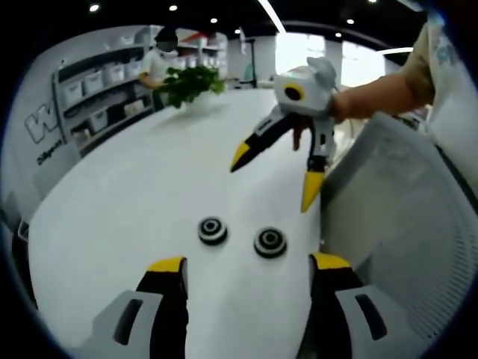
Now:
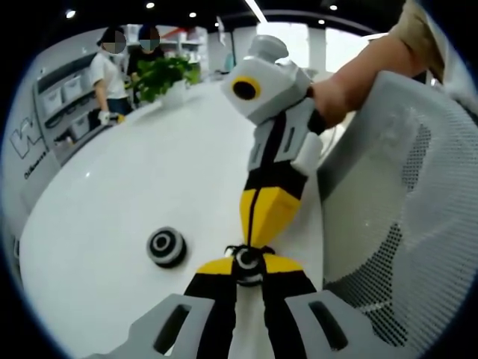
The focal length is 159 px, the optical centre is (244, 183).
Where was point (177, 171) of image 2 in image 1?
[215, 174]
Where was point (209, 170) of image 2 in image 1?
[242, 176]
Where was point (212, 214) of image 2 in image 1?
[248, 207]
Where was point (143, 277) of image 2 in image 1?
[193, 251]
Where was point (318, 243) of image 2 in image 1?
[322, 231]
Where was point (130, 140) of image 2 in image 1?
[161, 142]
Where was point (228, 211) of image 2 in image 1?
[259, 206]
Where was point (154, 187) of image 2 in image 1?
[196, 185]
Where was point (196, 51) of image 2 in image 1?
[216, 57]
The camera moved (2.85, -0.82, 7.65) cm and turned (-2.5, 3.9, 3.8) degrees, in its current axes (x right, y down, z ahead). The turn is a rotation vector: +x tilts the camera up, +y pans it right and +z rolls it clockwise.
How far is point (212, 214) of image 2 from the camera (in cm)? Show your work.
Match in image 1: (248, 207)
Lens distortion: small
Corrected for the turn = (248, 207) rotated by (2.5, -3.9, -3.8) degrees = (239, 200)
Shift in x = 239 − 212 = 27 px
Pixels from centre = 239 − 244 = -5 px
Depth = (focal length × move right − pixels from centre × move ahead) / shift = (159 × 2.85 − (-5) × 7.65) / 27 = (453.15 − (-38.25)) / 27 = 491.4 / 27 = 18.2 cm
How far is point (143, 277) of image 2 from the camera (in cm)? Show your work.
Match in image 1: (193, 251)
Lens distortion: too large to triangulate
Depth ≈ 12.3 cm
